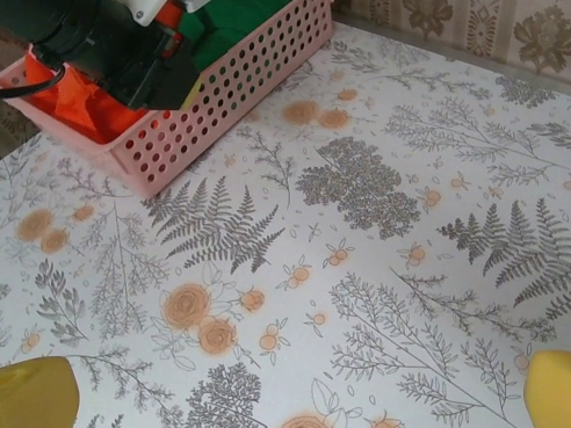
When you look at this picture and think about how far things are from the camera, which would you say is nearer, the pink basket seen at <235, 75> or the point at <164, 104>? The point at <164, 104> is the nearer one.
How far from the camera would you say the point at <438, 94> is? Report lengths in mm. It's 461 millimeters away.
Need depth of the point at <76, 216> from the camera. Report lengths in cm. 47 centimeters.
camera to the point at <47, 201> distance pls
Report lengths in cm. The camera is 50 centimeters from the point at <47, 201>.
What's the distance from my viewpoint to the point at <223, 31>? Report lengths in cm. That's 46 centimeters.
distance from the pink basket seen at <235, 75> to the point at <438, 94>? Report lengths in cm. Straight line: 21 centimeters.
